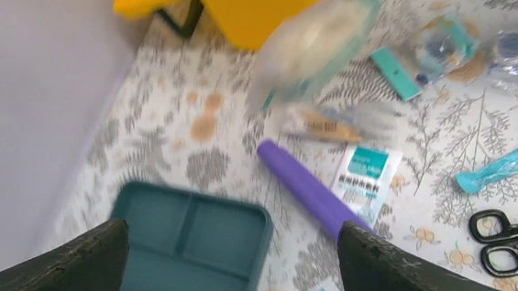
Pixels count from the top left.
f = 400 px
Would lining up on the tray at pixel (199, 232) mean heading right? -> Nope
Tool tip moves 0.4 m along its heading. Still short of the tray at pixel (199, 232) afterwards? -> Nope
